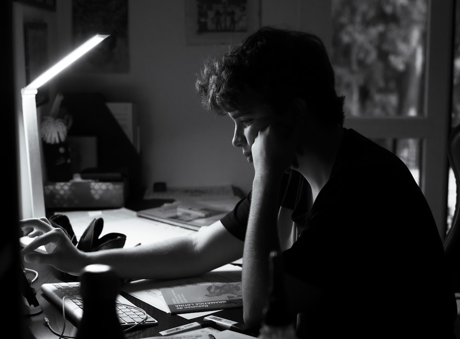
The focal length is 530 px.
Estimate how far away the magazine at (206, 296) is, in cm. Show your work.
Endpoints: (164, 301), (242, 293)
Actual span ≈ 17.4 cm
Span in the image = √((242 − 164)² + (301 − 293)²) = 78 px
Depth = focal length × actual span / span in the image = 530 × 17.4 / 78 = 118.2 cm
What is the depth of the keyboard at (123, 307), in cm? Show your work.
Endpoints: (41, 286), (157, 323)
Actual span ≈ 25.0 cm
Span in the image = √((157 − 41)² + (323 − 286)²) = 122 px
Depth = focal length × actual span / span in the image = 530 × 25.0 / 122 = 108.6 cm
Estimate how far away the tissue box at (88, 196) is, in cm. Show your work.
Endpoints: (44, 195), (124, 192)
Actual span ≈ 31.4 cm
Span in the image = √((124 − 44)² + (195 − 192)²) = 80 px
Depth = focal length × actual span / span in the image = 530 × 31.4 / 80 = 208.0 cm
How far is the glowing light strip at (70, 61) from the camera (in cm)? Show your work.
Endpoints: (30, 88), (103, 34)
Actual span ≈ 24.6 cm
Span in the image = √((103 − 30)² + (88 − 34)²) = 91 px
Depth = focal length × actual span / span in the image = 530 × 24.6 / 91 = 143.3 cm
